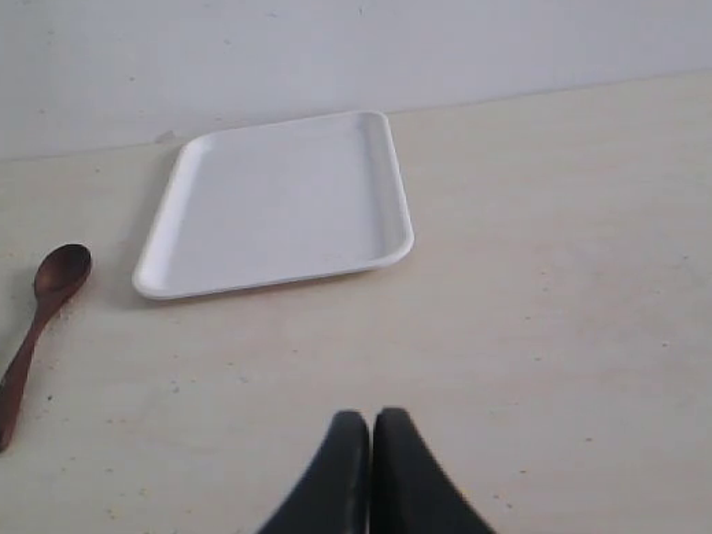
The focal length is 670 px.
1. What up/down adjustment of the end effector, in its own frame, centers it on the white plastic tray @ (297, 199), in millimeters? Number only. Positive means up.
-59
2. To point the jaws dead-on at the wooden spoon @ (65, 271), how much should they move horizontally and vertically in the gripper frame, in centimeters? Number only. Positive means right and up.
[-21.8, -9.5]
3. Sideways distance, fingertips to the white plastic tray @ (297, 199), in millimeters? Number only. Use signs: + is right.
-57
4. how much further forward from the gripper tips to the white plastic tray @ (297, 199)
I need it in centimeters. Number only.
42.9
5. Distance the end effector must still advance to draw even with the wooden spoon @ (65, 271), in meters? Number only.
0.362
